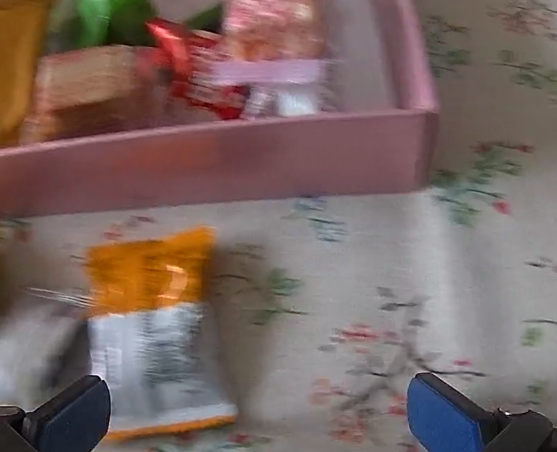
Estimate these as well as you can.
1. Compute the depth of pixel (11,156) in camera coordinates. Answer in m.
The camera is 0.177 m from pixel (11,156).
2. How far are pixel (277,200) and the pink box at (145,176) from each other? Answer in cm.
I get 5.1 cm.
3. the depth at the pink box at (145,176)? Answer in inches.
Estimated at 7.5 in.
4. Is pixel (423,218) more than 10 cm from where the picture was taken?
Yes
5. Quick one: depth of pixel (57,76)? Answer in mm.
Roughly 189 mm.
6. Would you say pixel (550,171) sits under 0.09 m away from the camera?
No
